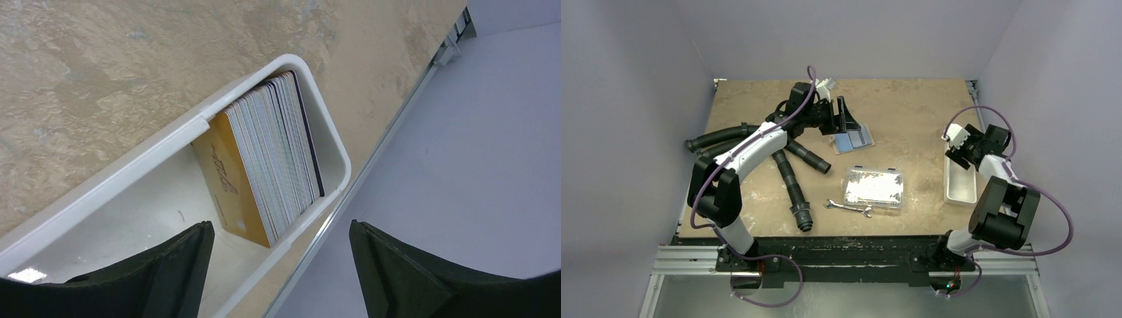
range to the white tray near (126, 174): 12.1 cm
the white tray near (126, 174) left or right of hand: left
